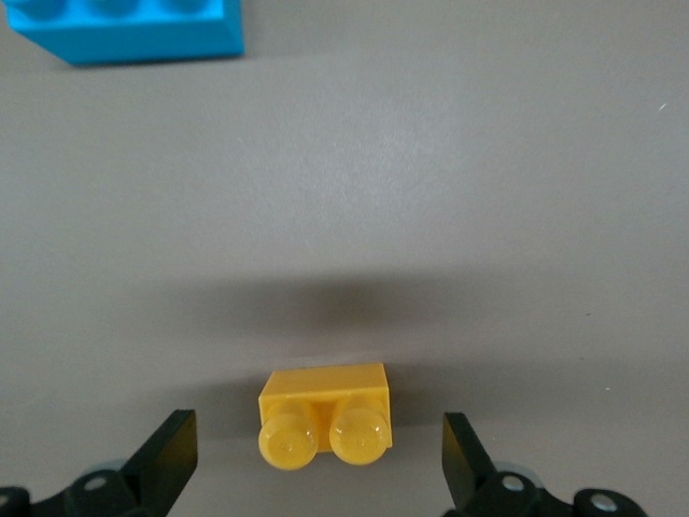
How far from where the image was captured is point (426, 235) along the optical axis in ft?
0.733

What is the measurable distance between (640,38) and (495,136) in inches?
3.49

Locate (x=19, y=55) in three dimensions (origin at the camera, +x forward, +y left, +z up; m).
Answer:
(0.212, 0.168, 0.106)

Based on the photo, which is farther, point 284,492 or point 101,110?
point 284,492

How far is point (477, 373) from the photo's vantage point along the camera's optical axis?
0.758 ft

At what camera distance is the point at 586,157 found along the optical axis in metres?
0.220

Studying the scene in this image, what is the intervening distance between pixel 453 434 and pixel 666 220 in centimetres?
18.4

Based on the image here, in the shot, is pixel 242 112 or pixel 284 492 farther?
pixel 284 492

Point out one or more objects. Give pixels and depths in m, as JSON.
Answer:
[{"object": "block", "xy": [325, 417], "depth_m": 0.199}]

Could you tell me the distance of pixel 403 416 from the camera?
233 mm

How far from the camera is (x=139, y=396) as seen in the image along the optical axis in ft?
0.757

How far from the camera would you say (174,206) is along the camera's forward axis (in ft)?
0.724

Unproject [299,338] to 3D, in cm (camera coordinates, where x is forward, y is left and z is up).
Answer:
(22.8, 2.6, -4.1)

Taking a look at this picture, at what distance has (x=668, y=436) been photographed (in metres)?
0.236

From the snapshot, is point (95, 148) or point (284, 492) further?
point (284, 492)

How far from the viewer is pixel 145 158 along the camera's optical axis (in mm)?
218

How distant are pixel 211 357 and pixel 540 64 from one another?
0.235 meters

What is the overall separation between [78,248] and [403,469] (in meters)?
0.217
